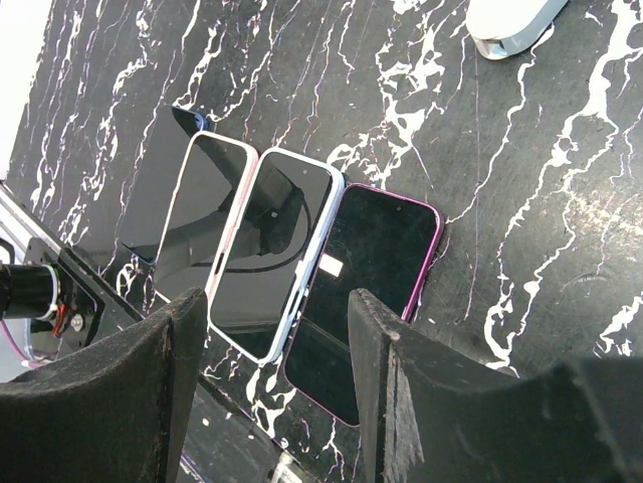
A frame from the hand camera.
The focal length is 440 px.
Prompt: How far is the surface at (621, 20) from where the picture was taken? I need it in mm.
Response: 225 mm.

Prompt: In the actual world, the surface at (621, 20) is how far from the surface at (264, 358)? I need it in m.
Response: 0.286 m.

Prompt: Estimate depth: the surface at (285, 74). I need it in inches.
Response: 13.5 in.

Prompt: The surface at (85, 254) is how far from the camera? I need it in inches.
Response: 19.1 in.

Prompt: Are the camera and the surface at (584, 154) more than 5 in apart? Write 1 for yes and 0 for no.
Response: 1

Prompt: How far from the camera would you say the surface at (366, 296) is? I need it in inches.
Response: 5.3 in.

